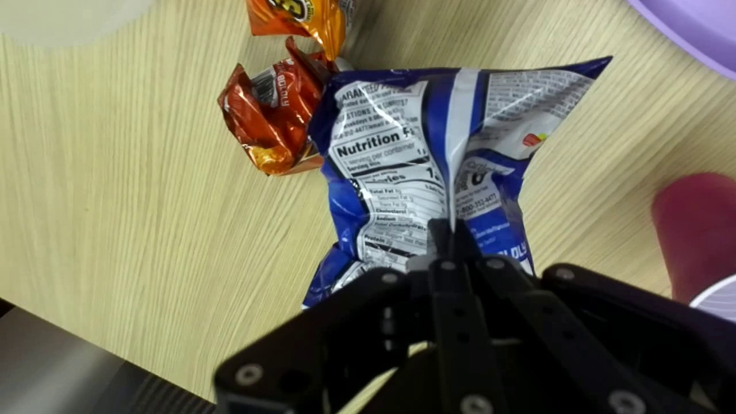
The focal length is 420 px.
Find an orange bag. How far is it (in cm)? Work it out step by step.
Location: (267, 102)
Opposite edges: (263, 171), (281, 60)
Span in pixels = √((281 - 263)² + (171 - 60)²) = 112 px
Physical span ≈ 8.1 cm
Distance from the camera = focal length · physical span / span in pixels = 420 · 8.1 / 112 = 30.4 cm
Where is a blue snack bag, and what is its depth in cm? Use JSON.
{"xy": [428, 135], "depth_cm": 15.1}
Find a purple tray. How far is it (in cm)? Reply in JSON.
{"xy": [696, 22], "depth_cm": 24.4}
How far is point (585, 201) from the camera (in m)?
0.325
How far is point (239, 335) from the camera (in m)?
0.539
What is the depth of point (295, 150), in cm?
29.7
